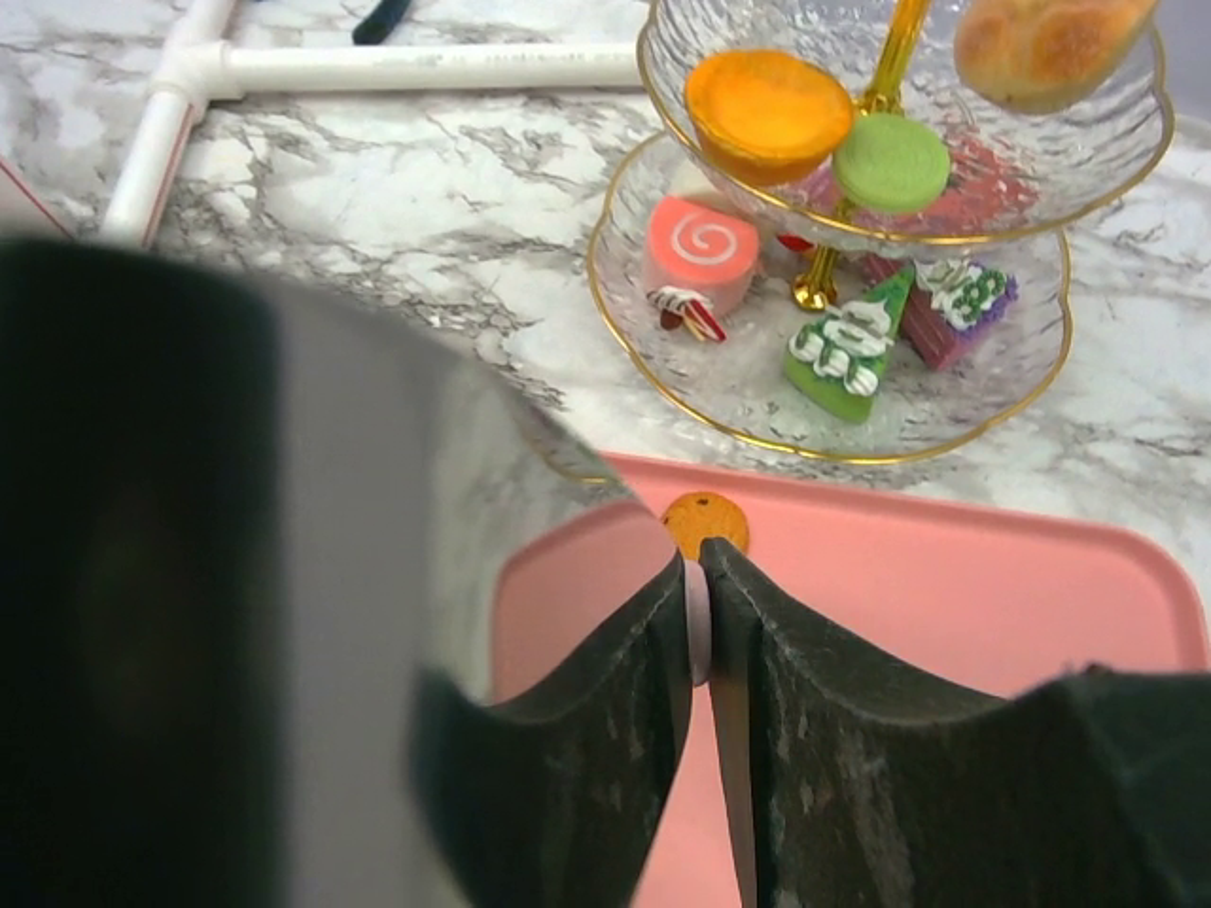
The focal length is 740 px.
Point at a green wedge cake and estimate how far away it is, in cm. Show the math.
Location: (835, 360)
Edge pixels: (815, 322), (892, 347)
Apparent size = √((892 - 815)² + (347 - 322)²) = 81 px
True size ≈ 3.7 cm
Depth = focal length · true size / apparent size = 740 · 3.7 / 81 = 33.8 cm
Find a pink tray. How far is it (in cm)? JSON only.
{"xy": [994, 600], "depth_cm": 32.3}
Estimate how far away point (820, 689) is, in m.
0.072
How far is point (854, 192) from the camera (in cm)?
27.4
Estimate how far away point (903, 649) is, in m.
0.315
